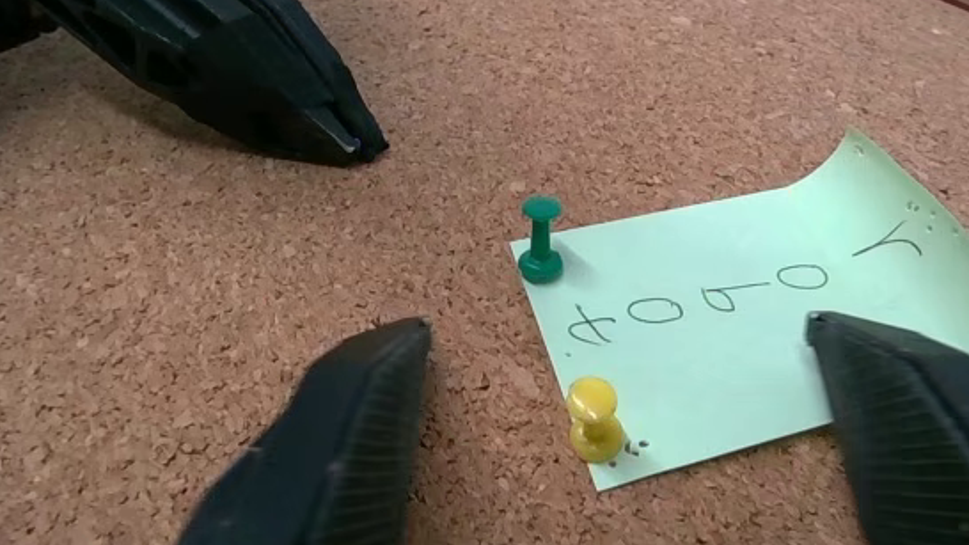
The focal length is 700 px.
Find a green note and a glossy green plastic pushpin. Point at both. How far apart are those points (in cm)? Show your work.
Green note: pixel (680, 306), depth ≈ 11.9 cm
Glossy green plastic pushpin: pixel (538, 265), depth ≈ 12.1 cm
Gap across the image ≈ 2.5 cm
Depth gap = 12.1 − 11.9 = 0.2 cm
Total distance = √(gap across the image² + depth gap²) = √(2.5² + 0.2²) = 2.5 cm
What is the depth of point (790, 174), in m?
0.147
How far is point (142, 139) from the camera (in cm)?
14.4
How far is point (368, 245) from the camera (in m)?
0.126
